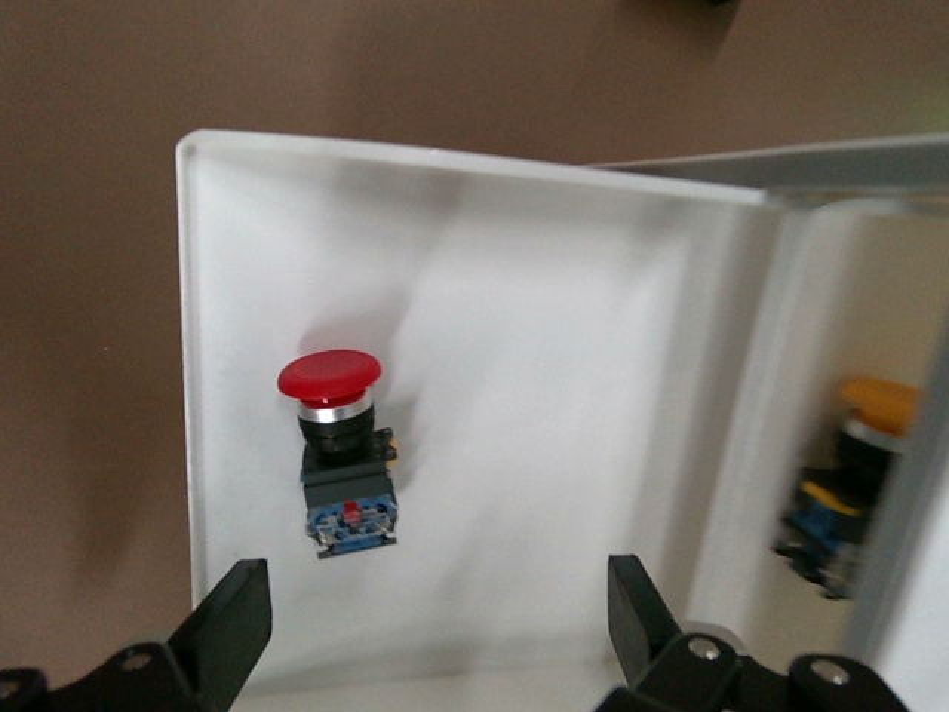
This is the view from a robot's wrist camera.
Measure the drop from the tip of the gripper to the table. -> 24.4cm
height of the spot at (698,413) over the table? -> 16.7cm
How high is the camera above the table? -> 37.7cm
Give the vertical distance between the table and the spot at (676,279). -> 16.0cm
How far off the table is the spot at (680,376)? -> 16.1cm
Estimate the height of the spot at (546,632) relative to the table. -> 15.7cm
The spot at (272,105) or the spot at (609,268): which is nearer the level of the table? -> the spot at (272,105)
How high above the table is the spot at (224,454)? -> 15.6cm
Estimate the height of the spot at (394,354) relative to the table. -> 15.8cm
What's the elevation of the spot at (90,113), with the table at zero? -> 0.0cm
